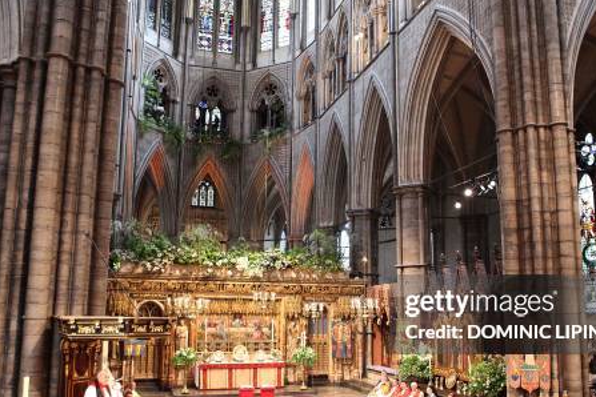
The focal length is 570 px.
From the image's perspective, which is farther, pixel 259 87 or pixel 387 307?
pixel 259 87

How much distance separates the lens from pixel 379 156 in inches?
861

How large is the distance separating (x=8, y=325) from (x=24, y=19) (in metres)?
5.12

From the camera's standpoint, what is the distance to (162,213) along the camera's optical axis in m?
29.2

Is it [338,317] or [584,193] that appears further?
[584,193]

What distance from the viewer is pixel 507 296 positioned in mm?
8401

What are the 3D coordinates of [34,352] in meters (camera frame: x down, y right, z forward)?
(2.34, -4.00, 8.68)

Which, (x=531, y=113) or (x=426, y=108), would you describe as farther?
(x=426, y=108)

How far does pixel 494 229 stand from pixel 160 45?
1884 centimetres

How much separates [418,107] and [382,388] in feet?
28.1

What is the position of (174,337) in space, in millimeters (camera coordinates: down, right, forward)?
(3909, -3470, 15929)

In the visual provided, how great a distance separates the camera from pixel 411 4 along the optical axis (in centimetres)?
1817

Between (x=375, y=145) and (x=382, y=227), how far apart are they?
1000 cm

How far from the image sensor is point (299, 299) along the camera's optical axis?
1726cm

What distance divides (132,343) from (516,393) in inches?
344

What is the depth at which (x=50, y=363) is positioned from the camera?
8850 millimetres

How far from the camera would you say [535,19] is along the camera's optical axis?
466 inches

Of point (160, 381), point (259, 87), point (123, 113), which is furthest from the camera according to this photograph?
point (259, 87)

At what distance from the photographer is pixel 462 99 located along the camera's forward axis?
22.5m

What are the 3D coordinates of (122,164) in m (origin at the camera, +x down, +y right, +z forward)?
(-1.22, -6.40, 21.04)

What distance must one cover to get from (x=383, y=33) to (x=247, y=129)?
42.0 feet

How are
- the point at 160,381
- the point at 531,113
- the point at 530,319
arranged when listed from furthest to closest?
the point at 160,381, the point at 531,113, the point at 530,319

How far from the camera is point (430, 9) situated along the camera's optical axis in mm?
16631
